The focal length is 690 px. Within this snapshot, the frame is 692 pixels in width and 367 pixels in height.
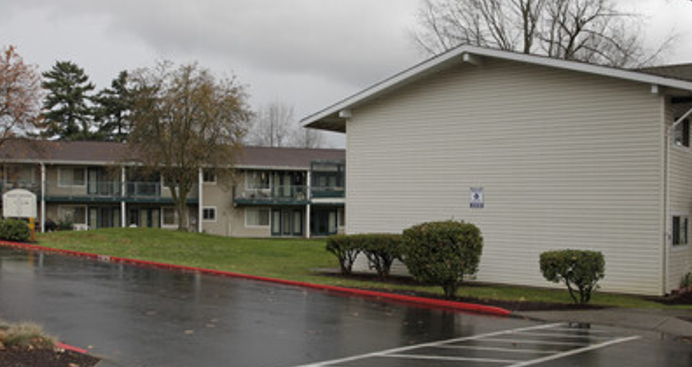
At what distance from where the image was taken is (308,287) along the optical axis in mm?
18424

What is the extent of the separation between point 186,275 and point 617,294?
1232 cm

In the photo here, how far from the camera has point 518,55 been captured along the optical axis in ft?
64.4

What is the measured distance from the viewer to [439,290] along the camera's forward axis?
716 inches

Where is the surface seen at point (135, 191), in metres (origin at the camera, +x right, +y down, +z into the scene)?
(-14.99, 0.58, 50.83)

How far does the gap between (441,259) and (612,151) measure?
5.95 metres

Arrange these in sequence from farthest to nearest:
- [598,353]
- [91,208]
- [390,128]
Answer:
[91,208]
[390,128]
[598,353]

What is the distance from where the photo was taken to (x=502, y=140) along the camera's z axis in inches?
810

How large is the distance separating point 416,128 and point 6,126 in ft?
96.1

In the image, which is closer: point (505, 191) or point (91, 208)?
point (505, 191)

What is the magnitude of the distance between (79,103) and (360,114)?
5998 centimetres

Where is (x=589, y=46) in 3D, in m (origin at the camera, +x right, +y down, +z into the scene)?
(14.19, -7.98, 39.57)

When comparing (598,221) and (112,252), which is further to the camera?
(112,252)

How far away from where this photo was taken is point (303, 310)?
14.2 metres

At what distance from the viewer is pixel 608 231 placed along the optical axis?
60.4ft

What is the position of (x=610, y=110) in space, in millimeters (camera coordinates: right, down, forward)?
(7211, -1977, 18455)

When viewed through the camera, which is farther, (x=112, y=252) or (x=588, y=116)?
(x=112, y=252)

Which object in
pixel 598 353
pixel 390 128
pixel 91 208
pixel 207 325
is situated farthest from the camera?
pixel 91 208

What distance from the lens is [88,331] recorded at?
11279 mm

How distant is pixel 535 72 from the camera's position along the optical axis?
19929mm

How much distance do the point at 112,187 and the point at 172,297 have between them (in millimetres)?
37371

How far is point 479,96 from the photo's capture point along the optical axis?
21.2 m

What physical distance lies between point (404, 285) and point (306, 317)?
6.35 metres
